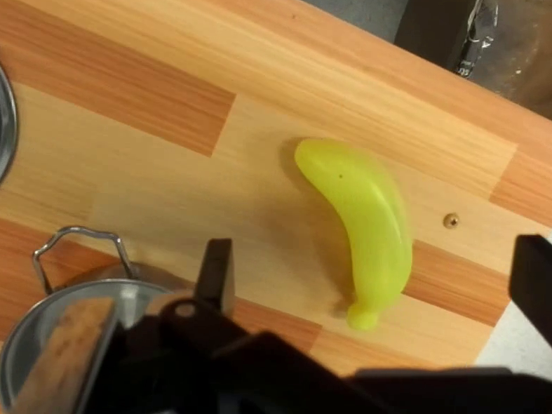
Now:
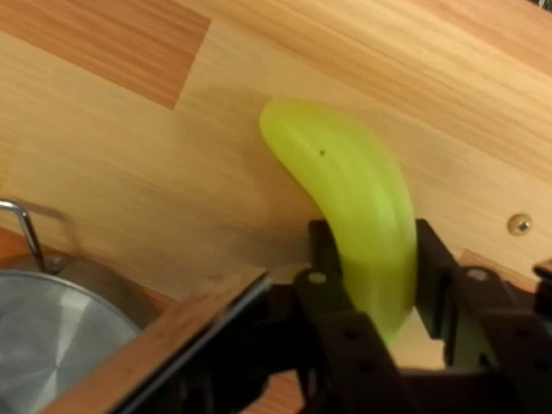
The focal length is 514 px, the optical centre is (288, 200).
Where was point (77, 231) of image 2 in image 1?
[142, 245]
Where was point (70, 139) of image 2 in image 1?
[137, 182]
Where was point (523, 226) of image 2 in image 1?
[454, 222]
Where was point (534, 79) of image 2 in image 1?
[457, 123]
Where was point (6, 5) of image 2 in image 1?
[88, 90]
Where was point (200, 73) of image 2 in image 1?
[229, 131]
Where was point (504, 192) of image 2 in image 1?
[440, 200]
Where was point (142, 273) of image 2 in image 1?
[191, 271]
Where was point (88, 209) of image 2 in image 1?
[151, 229]
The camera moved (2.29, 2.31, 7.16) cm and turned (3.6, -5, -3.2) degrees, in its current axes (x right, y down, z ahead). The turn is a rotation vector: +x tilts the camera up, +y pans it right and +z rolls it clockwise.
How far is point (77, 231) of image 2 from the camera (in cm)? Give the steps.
Match in image 1: (142, 245)
Lens distortion: small
Corrected for the turn = (142, 245) rotated by (-3.6, 5, 3.2) degrees = (185, 270)
Parallax in x = 185 - 77 = 108 px
Pixels from centre = 185 - 288 = -103 px
Depth = (focal length * move right - pixels from centre * move ahead) / parallax = (514 * 2.29 - (-103) * 7.16) / 108 = (1177.06 - (-737.48)) / 108 = 1914.54 / 108 = 17.7 cm
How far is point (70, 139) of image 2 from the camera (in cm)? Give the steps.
Match in image 1: (137, 182)
Lens distortion: small
Corrected for the turn = (137, 182) rotated by (-3.6, 5, 3.2) degrees = (185, 207)
Parallax in x = 185 - 70 = 115 px
Pixels from centre = 185 - 288 = -103 px
Depth = (focal length * move right - pixels from centre * move ahead) / parallax = (514 * 2.29 - (-103) * 7.16) / 115 = (1177.06 - (-737.48)) / 115 = 1914.54 / 115 = 16.6 cm
